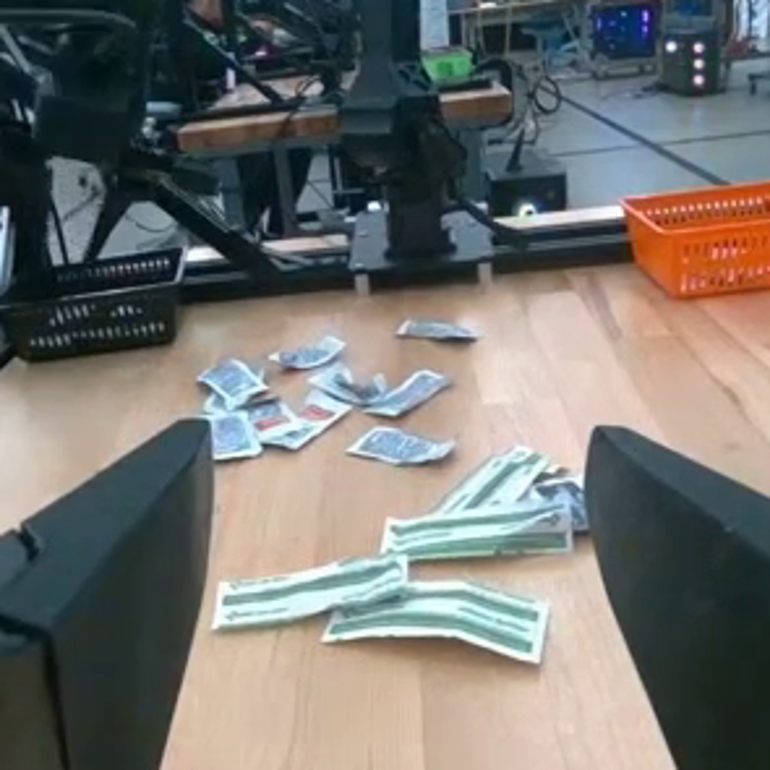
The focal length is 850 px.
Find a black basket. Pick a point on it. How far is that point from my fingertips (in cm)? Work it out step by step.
Where the fingertips would meet: pixel (404, 482), depth ≈ 10.9 cm
Black basket: pixel (100, 306), depth ≈ 67.8 cm
Ahead = object depth - fingertip depth = 67.8 - 10.9 = 56.9 cm
Right of the fingertips ≈ -18.7 cm
Down from the fingertips ≈ -4.3 cm
Distance = √(ahead² + right² + down²) = √(56.9² + (-18.7)² + (-4.3)²) = 60.0 cm
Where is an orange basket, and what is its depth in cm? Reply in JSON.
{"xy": [745, 236], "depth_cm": 62.8}
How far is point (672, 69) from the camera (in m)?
4.37
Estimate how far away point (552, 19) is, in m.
4.48
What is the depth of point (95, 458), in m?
0.52
